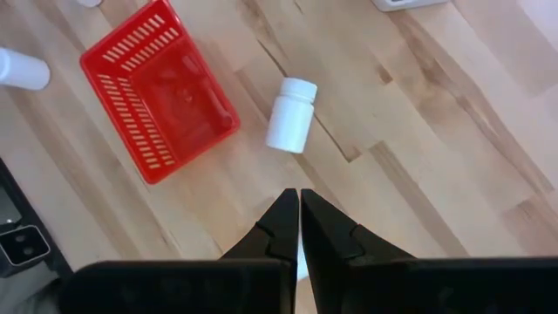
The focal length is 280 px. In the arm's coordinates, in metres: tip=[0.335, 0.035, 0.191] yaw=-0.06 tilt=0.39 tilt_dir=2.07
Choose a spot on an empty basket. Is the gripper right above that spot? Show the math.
Empty basket: pixel (157, 90)
Where the gripper would land: (328, 167)
Error right in the picture: about -0.199 m
Error up in the picture: about 0.090 m
Picture right, in the arm's axes = (cos(yaw), sin(yaw)) = (cos(-0.06), sin(-0.06)) = (0.998, -0.060)
Picture up, in the arm's axes = (-sin(yaw), cos(yaw)) = (0.060, 0.998)
Move = error right * picture right + error up * picture up = -0.199 * (0.998, -0.060) + 0.090 * (0.060, 0.998) = (-0.193, 0.102) m
Target = tip + move = (0.335, 0.035) + (-0.193, 0.102) = (0.142, 0.137) m
Distance to move = sqrt((-0.193)^2 + 0.102^2) = 0.218 m
Lined up (within 0.02 m)? 0.218 >= 0.02, so no
